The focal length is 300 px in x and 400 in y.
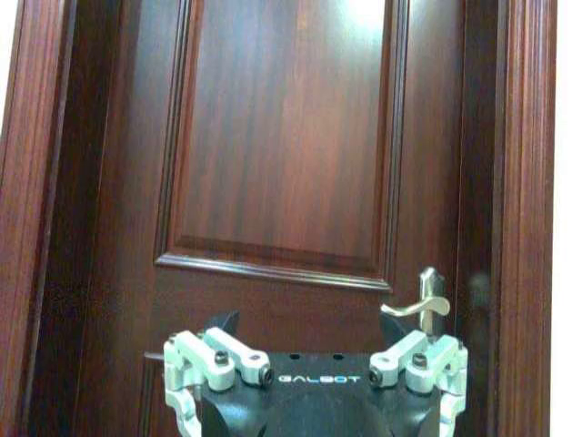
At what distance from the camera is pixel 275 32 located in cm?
58.9

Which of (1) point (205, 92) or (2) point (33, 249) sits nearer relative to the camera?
(2) point (33, 249)

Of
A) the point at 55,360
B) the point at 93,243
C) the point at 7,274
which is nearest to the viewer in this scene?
the point at 7,274

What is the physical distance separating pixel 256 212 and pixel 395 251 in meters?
0.266

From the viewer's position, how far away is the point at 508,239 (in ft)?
1.467

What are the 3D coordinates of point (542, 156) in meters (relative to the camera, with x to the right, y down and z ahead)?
(0.379, -0.072, 0.449)

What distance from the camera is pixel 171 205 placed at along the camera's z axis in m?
0.560

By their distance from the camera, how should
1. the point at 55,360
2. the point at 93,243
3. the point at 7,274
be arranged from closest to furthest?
the point at 7,274
the point at 55,360
the point at 93,243

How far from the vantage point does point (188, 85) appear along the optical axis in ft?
1.894

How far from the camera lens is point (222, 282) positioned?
1.794ft

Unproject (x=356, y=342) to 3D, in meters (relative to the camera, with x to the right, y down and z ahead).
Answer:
(0.113, 0.168, 0.538)

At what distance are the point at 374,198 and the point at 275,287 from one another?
22.6 centimetres

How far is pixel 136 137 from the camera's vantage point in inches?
22.28

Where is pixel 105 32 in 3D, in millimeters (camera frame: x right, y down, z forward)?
(-347, -257, 540)

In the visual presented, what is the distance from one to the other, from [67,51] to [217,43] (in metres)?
0.247

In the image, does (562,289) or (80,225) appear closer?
(562,289)

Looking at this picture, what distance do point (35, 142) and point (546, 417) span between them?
2.662 feet

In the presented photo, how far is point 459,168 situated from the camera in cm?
56.4

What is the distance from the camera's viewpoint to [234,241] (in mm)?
556

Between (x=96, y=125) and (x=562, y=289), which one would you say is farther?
(x=96, y=125)

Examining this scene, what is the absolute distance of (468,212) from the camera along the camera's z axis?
52.7 centimetres

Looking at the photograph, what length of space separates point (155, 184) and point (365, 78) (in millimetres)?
432

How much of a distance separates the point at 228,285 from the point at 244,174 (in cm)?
15.9
